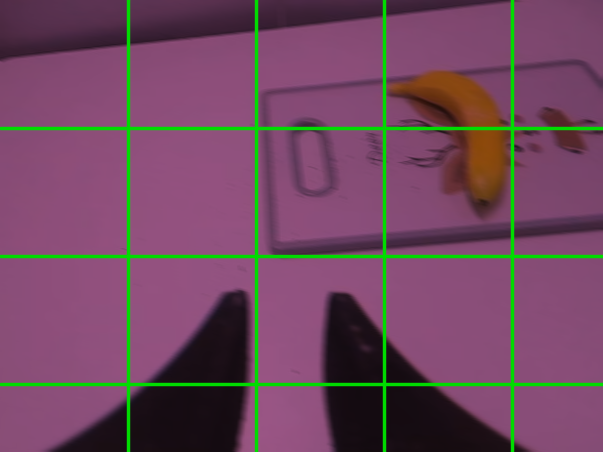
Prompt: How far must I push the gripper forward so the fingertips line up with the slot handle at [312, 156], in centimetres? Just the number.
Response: 38.0

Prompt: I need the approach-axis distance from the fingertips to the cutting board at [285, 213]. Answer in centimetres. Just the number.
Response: 31.4

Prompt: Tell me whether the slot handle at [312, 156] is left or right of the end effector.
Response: right

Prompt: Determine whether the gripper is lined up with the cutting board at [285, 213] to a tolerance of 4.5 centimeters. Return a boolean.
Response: False

